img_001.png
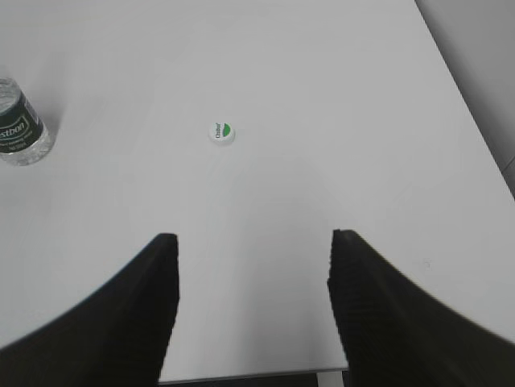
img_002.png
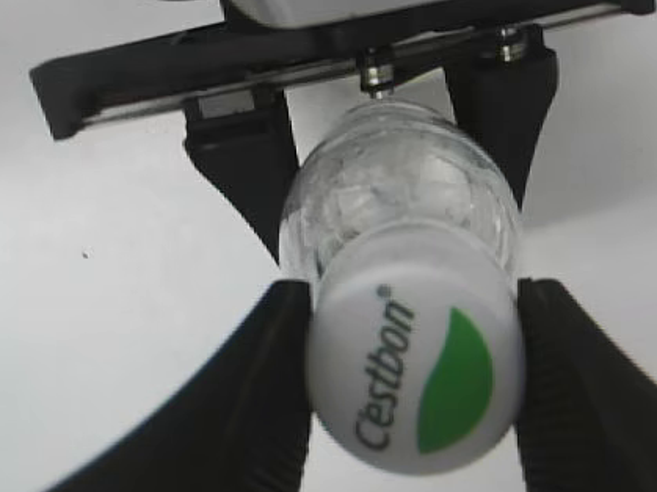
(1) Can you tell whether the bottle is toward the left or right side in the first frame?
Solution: left
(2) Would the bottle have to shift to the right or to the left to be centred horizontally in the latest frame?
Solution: left
